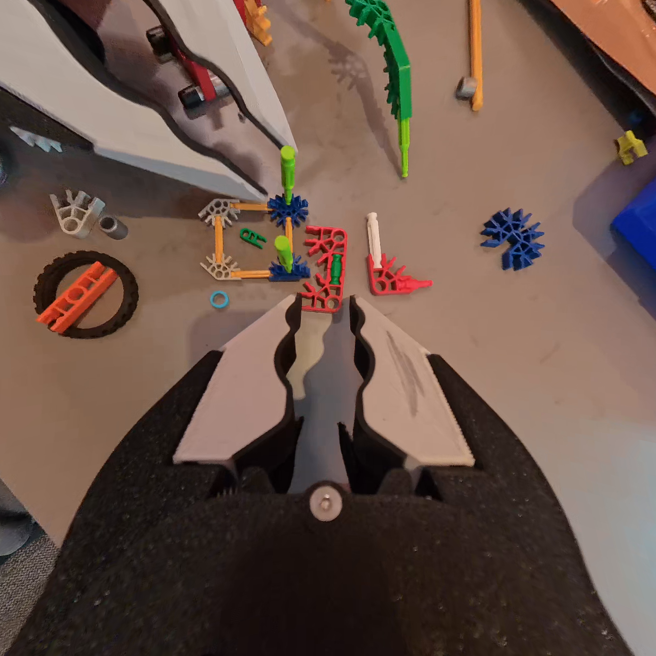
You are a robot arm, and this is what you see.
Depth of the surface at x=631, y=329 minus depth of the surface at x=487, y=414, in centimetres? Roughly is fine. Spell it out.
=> ten centimetres
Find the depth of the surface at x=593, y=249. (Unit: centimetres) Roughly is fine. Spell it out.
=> eighteen centimetres
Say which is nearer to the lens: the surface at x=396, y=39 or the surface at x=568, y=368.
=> the surface at x=396, y=39
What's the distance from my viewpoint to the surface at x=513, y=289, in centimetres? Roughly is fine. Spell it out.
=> seventeen centimetres
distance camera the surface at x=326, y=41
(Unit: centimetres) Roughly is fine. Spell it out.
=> seventeen centimetres
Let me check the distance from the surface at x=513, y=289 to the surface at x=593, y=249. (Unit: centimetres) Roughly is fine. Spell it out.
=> six centimetres
